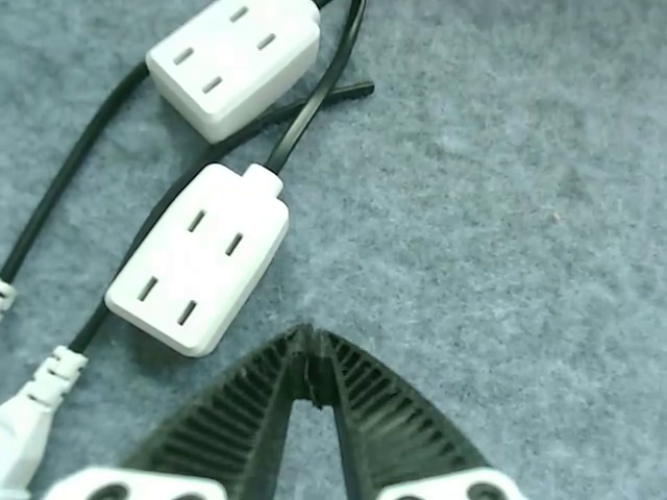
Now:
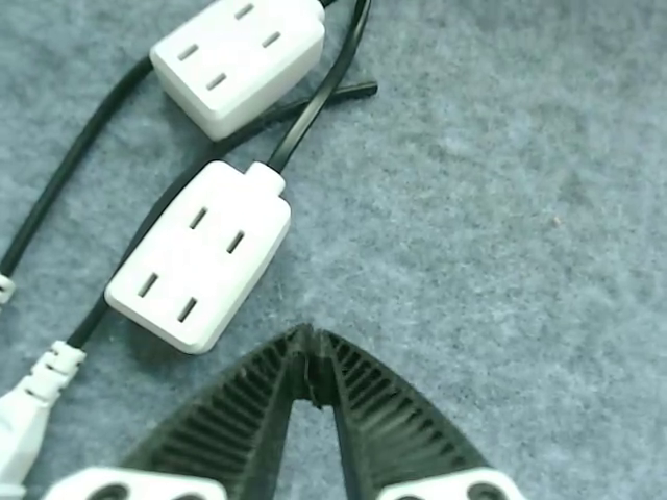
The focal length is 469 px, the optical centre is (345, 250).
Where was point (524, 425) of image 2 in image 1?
[528, 422]
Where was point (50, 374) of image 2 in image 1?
[52, 379]
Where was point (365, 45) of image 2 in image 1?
[360, 45]
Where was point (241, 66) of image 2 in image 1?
[237, 68]
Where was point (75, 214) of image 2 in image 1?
[75, 219]
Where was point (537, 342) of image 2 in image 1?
[538, 339]
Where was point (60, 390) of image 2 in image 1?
[63, 394]
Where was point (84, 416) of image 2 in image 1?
[87, 420]
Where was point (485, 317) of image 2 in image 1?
[485, 314]
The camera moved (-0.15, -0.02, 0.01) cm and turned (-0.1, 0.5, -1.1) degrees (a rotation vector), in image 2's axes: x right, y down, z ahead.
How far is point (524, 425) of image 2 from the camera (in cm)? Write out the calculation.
Match in image 1: (528, 422)
Lens distortion: small
With the camera's turn undone = (528, 422) rotated by (0.1, -0.5, 1.1) degrees = (520, 424)
Disparity in x = 520 − 524 = -4 px, too small to triangulate
Depth by eye ≈ 15.0 cm
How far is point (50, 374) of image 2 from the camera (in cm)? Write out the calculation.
Match in image 1: (52, 379)
Lens distortion: small
With the camera's turn undone = (52, 379) rotated by (0.1, -0.5, 1.1) degrees = (44, 373)
Disparity in x = 44 − 50 = -6 px, too small to triangulate
Depth by eye ≈ 12.1 cm
